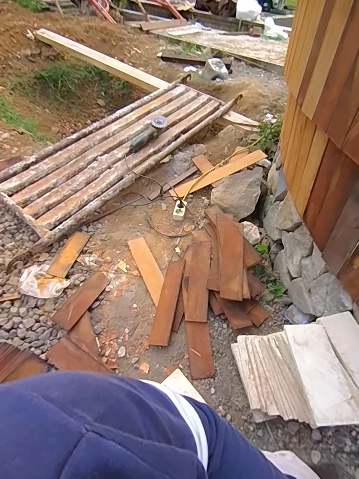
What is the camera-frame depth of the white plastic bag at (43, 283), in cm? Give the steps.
Edges: (18, 282), (69, 282)
Actual span across the view ~ 19.2 cm
Apparent span = 69 - 18 = 51 px
Focal length ~ 250 px
Distance from the camera = focal length * actual span / apparent span = 250 * 19.2 / 51 = 94.1 cm
